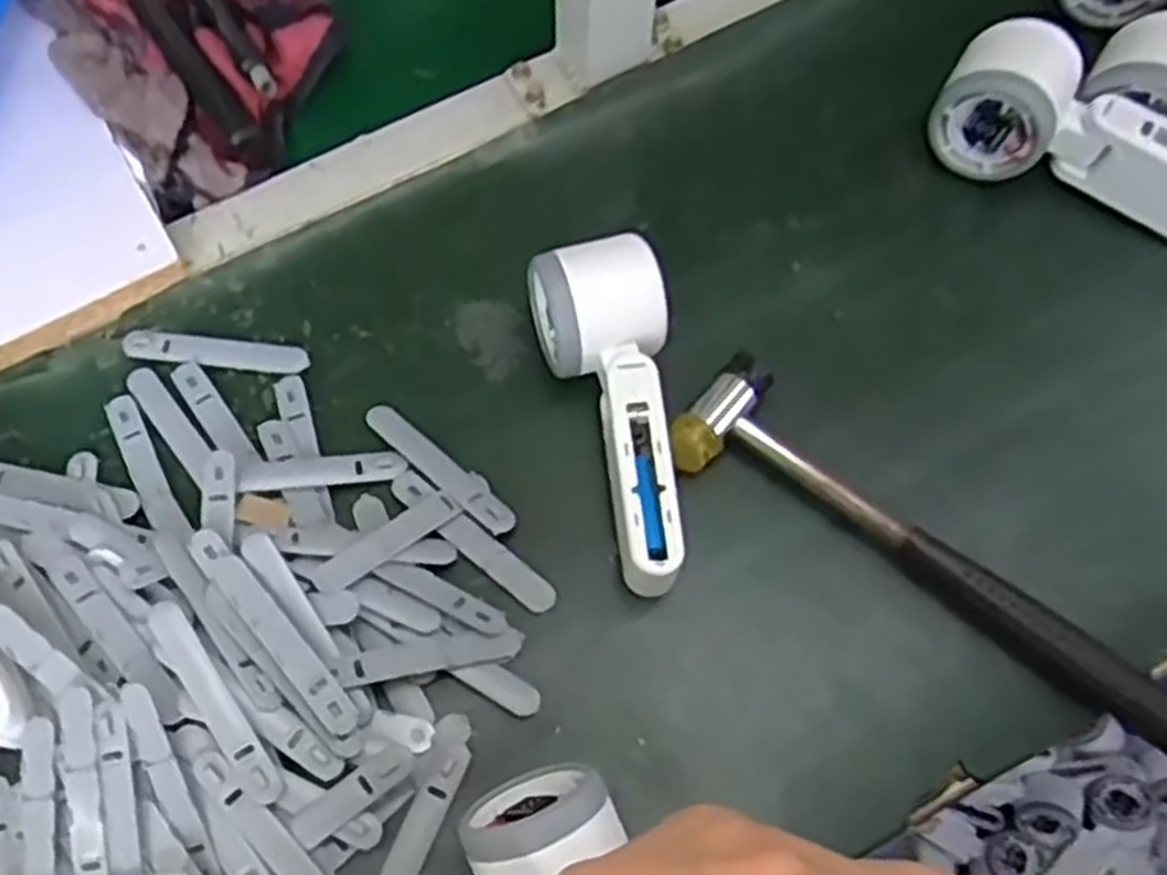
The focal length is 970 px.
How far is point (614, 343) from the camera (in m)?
0.410
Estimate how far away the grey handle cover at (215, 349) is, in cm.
48.7
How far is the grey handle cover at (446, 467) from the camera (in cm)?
45.7
